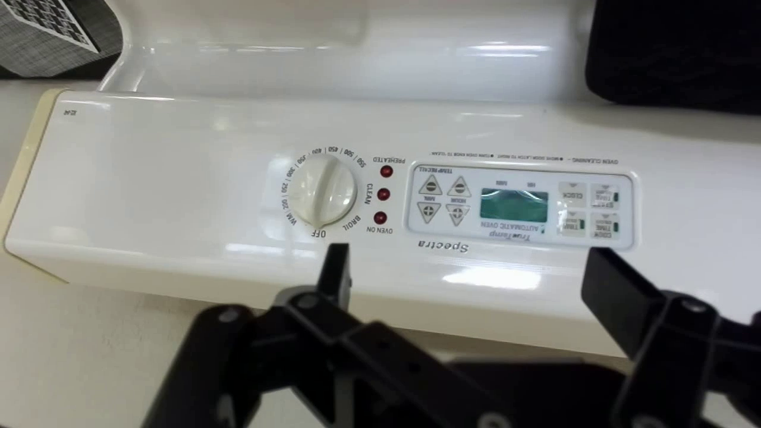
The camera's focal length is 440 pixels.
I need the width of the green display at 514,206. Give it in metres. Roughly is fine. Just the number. 0.02
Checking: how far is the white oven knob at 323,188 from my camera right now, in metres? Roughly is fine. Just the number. 0.30
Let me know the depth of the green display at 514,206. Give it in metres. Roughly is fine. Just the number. 0.29
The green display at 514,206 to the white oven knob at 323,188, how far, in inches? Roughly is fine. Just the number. 5
